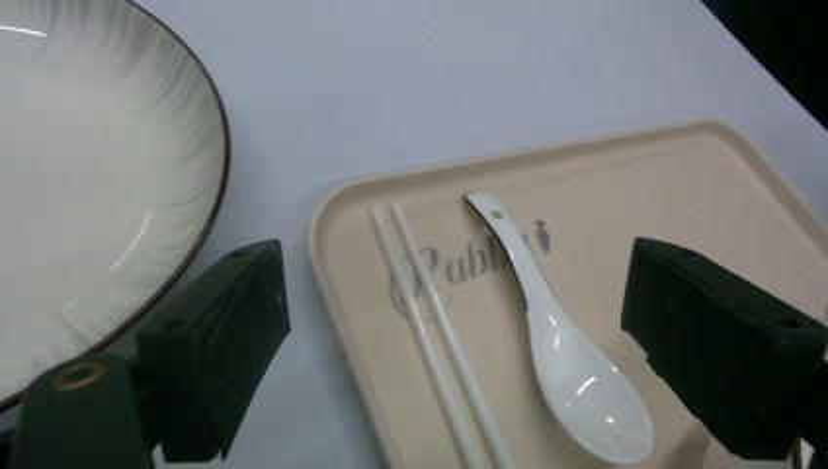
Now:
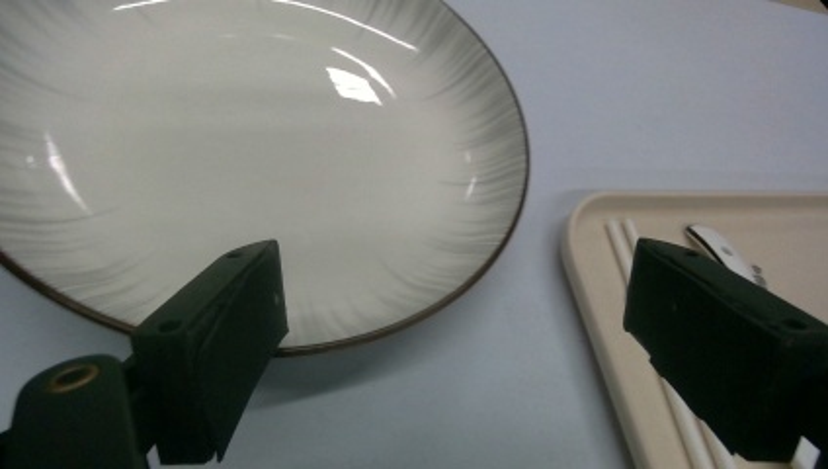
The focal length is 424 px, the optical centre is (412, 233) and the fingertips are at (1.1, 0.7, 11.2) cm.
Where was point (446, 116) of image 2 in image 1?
[158, 131]
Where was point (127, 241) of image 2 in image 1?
out of view
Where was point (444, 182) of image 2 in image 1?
[154, 205]
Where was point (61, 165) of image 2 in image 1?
out of view
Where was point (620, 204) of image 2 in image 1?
[383, 187]
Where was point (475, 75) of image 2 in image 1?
[182, 80]
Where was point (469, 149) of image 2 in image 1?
[183, 164]
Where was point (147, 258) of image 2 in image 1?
out of view
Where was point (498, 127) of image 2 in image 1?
[207, 136]
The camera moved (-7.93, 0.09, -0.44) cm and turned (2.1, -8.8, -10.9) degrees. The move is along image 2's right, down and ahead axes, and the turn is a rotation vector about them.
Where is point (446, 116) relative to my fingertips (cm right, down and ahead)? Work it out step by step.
In image 1: (158, 131)
Lens distortion: small
Without the rotation = (158, 131) rotated by (-2.1, 8.8, 10.9) degrees = (261, 117)
Disparity in x = 261 - 446 = -185 px
Pixels from centre = 261 - 412 = -151 px
Depth = (focal length * move right - pixels from centre * move ahead) / disparity = (424 * (-7.93) - (-151) * (-0.44)) / (-185) = (-3362.32 - 66.44) / (-185) = -3428.76 / (-185) = 18.5 cm
Right of the camera = (x - centre x) * depth / focal length = (446 - 412) * 18.5 / 424 = 1.5 cm
Down from the camera = (y - centre y) * depth / focal length = (116 - 233) * 18.5 / 424 = -5.1 cm
Offset = (right, down, depth) - fingertips = (1.5, -5.1, 18.5) - (1.1, 0.7, 11.2) = (0.4, -5.8, 7.3) cm
Would closing now pinch that exact spot? no
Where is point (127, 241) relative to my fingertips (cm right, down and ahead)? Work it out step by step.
In image 1: out of view, so can't triangulate
Estimated depth ~ 12.1 cm
Right of the camera = (x - centre x) * depth / focal length = (127 - 412) * 12.1 / 424 = -8.1 cm
Down from the camera = (y - centre y) * depth / focal length = (241 - 233) * 12.1 / 424 = 0.2 cm
Offset = (right, down, depth) - fingertips = (-8.1, 0.2, 12.1) - (1.1, 0.7, 11.2) = (-9.2, -0.5, 0.9) cm
Would closing now pinch that exact spot? no
